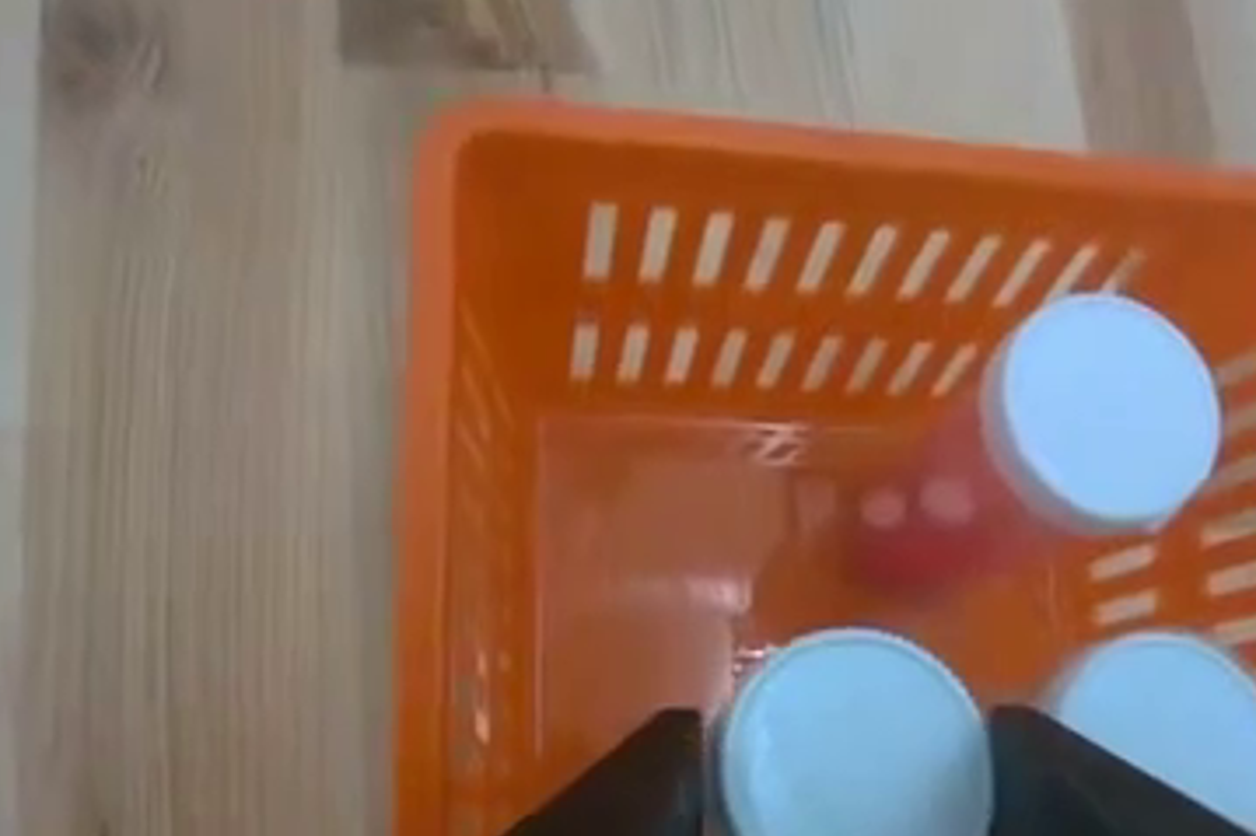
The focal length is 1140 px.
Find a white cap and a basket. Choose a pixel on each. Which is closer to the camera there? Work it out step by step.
White cap: at (1103, 421), depth ≈ 12.2 cm
Basket: at (715, 302), depth ≈ 15.3 cm
Comparison: 12.2 < 15.3
Closer to the camera: white cap
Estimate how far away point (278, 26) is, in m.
0.181
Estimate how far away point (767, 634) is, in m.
0.174
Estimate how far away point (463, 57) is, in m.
0.186
